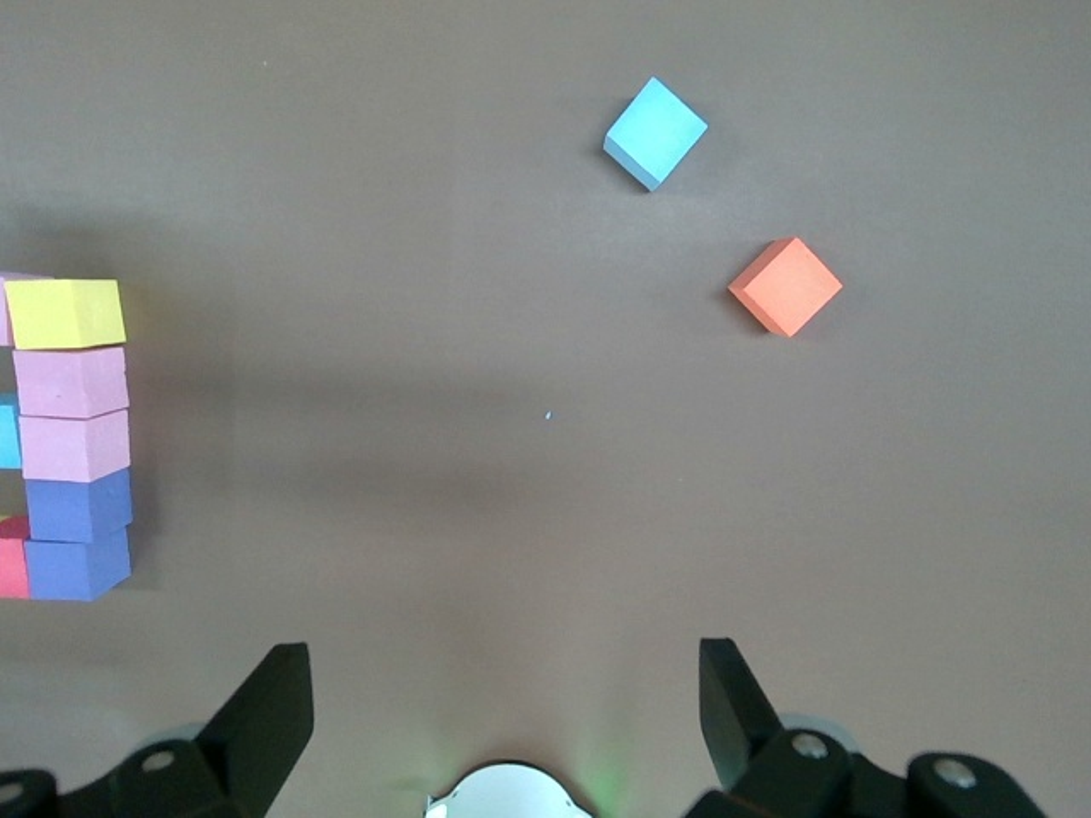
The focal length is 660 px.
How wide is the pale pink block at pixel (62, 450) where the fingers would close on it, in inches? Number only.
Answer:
2.3
